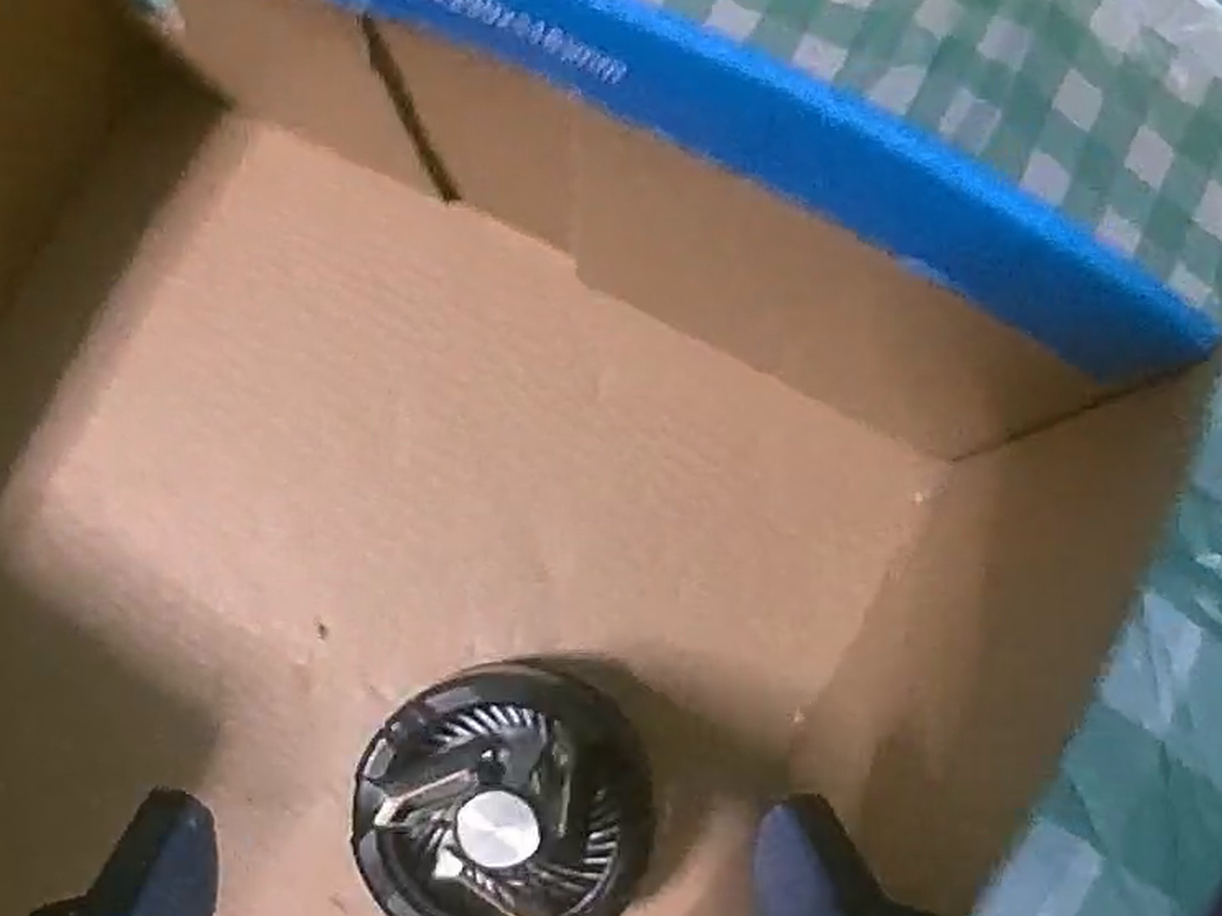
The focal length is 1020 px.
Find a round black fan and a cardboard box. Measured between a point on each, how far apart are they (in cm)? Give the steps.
Round black fan: pixel (505, 809), depth ≈ 18.4 cm
Cardboard box: pixel (76, 385), depth ≈ 23.1 cm
Gap across the image ≈ 13.6 cm
Depth gap = 23.1 - 18.4 = 4.7 cm
Total distance = √(gap across the image² + depth gap²) = √(13.6² + 4.7²) = 14.4 cm
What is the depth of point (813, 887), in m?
0.097
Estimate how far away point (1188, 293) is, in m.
0.512
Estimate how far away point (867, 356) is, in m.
0.167
